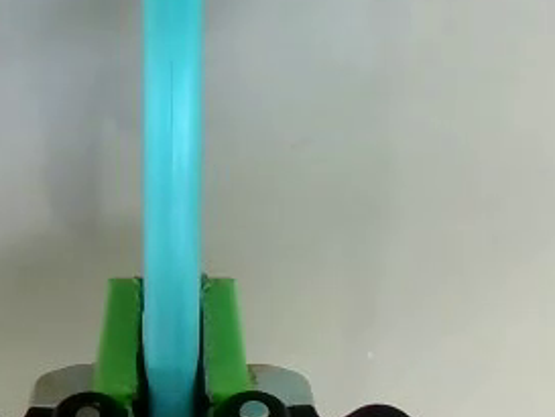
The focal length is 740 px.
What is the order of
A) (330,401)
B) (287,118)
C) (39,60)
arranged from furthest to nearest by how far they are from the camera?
1. (330,401)
2. (287,118)
3. (39,60)

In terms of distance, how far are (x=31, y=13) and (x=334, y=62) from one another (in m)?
0.090

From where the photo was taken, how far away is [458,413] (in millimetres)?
261

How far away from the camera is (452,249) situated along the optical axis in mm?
242

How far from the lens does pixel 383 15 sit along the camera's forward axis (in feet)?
0.711

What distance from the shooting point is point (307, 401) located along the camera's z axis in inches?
4.76

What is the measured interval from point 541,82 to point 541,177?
3.2cm

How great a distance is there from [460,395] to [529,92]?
0.109 meters

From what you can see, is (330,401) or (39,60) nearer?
(39,60)

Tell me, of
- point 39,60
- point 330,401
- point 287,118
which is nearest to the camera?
point 39,60

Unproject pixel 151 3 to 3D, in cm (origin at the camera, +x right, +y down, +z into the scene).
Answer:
(-2.0, -3.3, 11.5)

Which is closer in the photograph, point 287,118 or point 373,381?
point 287,118

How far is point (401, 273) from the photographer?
0.788 feet

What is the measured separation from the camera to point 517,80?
9.14 inches

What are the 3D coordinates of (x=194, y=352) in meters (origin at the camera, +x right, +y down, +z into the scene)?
(-0.014, 0.025, 0.125)

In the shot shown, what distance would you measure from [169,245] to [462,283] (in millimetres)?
151

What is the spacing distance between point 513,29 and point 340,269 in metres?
0.095

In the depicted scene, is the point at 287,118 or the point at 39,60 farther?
the point at 287,118

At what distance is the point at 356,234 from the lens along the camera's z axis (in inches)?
9.18

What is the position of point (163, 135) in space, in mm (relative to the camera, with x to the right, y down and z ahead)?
(-18, -12, 118)

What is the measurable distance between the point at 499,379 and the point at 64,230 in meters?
0.163

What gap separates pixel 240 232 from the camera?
22.4cm

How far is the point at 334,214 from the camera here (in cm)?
23.0
